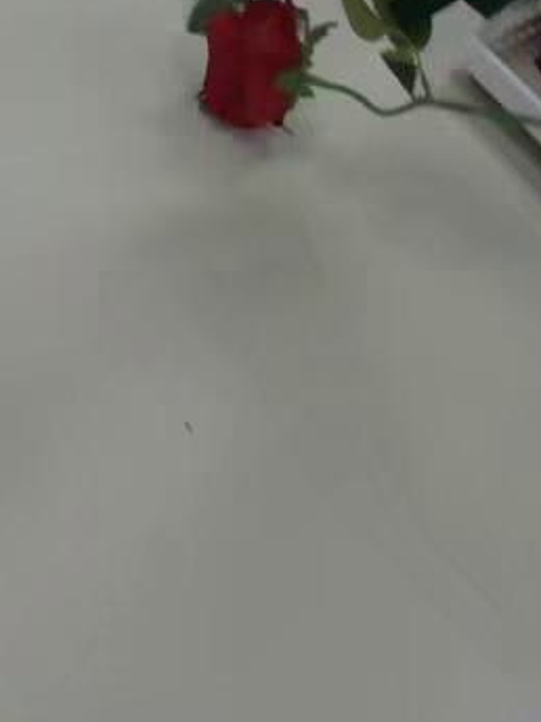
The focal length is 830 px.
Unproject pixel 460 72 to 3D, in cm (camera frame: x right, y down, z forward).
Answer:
(16.8, -25.8, 76.7)

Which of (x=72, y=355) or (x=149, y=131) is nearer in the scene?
(x=72, y=355)

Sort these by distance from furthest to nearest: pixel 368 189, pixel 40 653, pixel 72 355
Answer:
1. pixel 368 189
2. pixel 72 355
3. pixel 40 653

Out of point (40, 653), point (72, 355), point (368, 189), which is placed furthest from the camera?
point (368, 189)

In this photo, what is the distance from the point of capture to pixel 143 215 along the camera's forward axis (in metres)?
0.492

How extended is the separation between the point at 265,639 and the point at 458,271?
1.074ft

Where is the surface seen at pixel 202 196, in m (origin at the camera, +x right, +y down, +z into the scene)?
(-0.044, -0.104, 0.525)

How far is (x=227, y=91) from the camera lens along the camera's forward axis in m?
0.544

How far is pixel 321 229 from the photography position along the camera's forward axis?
0.563 meters

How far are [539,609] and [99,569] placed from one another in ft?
0.864

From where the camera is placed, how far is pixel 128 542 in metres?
0.378

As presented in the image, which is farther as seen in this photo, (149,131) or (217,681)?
(149,131)

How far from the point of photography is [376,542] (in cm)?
44.8

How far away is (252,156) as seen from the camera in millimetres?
567

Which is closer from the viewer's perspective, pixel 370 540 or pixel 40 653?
pixel 40 653

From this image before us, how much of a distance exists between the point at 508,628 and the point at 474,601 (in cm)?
2.4

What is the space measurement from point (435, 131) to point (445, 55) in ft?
0.388

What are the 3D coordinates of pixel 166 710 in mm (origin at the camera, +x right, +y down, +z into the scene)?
(-45, 152, 346)

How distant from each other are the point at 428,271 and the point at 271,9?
204mm

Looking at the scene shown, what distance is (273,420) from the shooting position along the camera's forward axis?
1.501 ft

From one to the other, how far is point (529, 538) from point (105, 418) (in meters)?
0.270

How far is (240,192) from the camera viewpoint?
544 mm

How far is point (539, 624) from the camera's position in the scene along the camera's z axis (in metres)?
0.475
